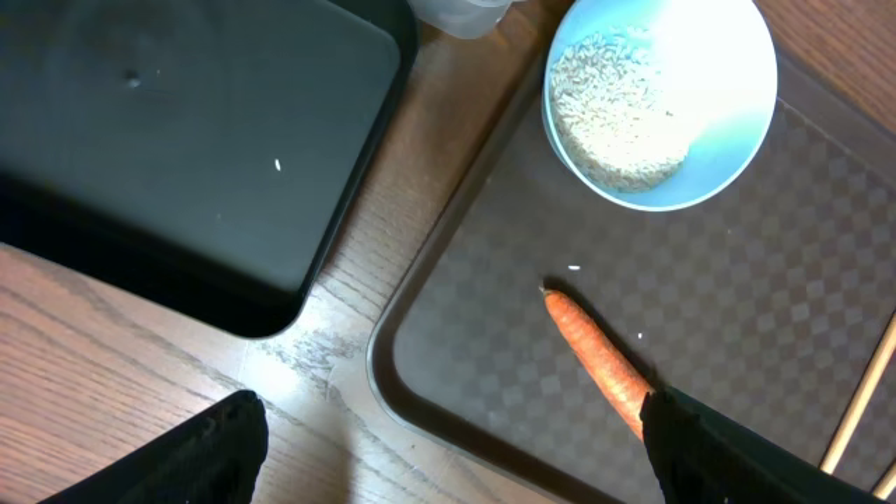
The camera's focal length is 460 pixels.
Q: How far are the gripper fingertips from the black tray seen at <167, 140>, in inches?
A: About 9.5 inches straight-line.
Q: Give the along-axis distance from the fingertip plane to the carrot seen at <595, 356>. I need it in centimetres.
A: I'd say 14.4 centimetres.
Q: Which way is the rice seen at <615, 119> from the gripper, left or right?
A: Right.
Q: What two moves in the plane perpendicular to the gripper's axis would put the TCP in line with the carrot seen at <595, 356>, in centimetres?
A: Move the gripper 8.5 centimetres right and 10.1 centimetres down.
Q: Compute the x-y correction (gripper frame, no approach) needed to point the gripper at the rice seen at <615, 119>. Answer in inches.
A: In the gripper's own frame, pointing the fingers straight at the rice seen at <615, 119> calls for a shift of 3.6 inches right and 1.1 inches up.
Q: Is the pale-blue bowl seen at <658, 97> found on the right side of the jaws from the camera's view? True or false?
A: true
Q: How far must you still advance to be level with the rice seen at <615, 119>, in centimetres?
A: The rice seen at <615, 119> is 18.9 centimetres ahead.
